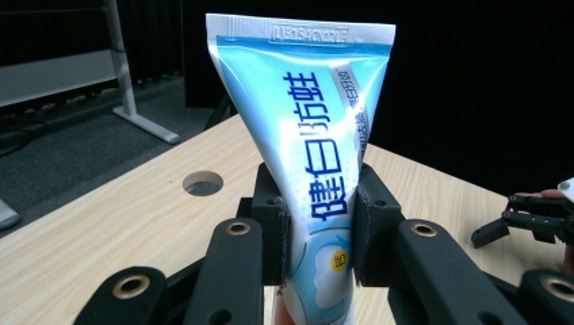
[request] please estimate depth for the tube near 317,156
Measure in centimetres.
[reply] about 8.4 cm
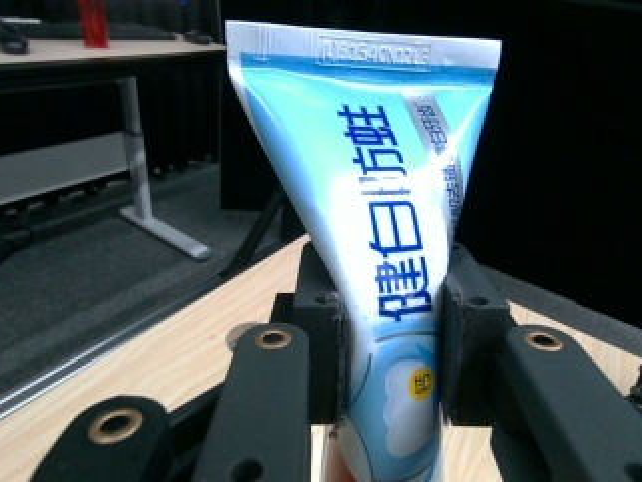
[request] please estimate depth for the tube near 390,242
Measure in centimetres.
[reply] about 8.4 cm
